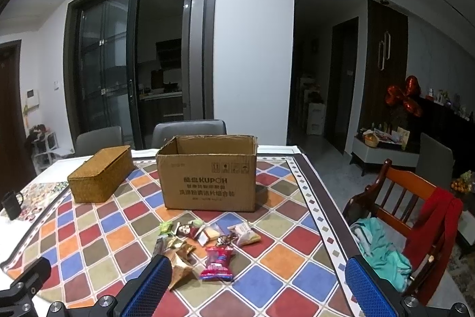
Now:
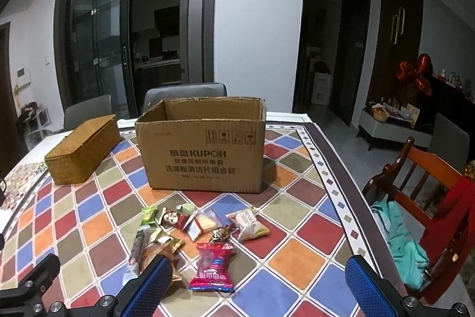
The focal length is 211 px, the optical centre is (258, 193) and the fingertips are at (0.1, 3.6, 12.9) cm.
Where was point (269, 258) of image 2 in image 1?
[261, 257]
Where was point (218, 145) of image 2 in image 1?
[221, 174]
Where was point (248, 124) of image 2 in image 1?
[243, 157]
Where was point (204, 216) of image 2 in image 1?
[210, 228]
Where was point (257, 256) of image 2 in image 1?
[251, 256]
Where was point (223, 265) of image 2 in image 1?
[225, 261]
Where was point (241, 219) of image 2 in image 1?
[239, 229]
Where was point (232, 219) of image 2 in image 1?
[232, 230]
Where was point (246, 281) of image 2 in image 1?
[243, 274]
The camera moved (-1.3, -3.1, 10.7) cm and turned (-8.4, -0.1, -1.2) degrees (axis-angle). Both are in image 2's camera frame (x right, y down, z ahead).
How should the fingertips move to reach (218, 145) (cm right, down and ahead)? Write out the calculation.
Match in image 1: (221, 174)
Lens distortion: small
With the camera's turn undone = (221, 174) rotated by (8.4, 0.1, 1.2) degrees = (221, 141)
Shift in y = 141 - 145 = -4 px, too small to triangulate
Depth ≈ 34.1 cm
Right of the camera ≈ -6.8 cm
Down from the camera ≈ -7.8 cm
From the fingertips = (right, down, depth) - fingertips = (-6.8, -7.8, 34.1) - (0.1, 3.6, 12.9) = (-6.9, -11.4, 21.2) cm
Between the fingers? no
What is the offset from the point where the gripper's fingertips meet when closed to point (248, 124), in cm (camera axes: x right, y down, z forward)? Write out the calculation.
Match in image 1: (243, 157)
Lens distortion: small
With the camera's turn undone = (243, 157) rotated by (8.4, 0.1, 1.2) degrees = (244, 124)
Shift in x = 244 - 248 = -4 px, too small to triangulate
Depth ≈ 31.7 cm
Right of the camera ≈ -1.6 cm
Down from the camera ≈ -10.7 cm
From the fingertips = (right, down, depth) - fingertips = (-1.6, -10.7, 31.7) - (0.1, 3.6, 12.9) = (-1.7, -14.3, 18.8) cm
Between the fingers? no
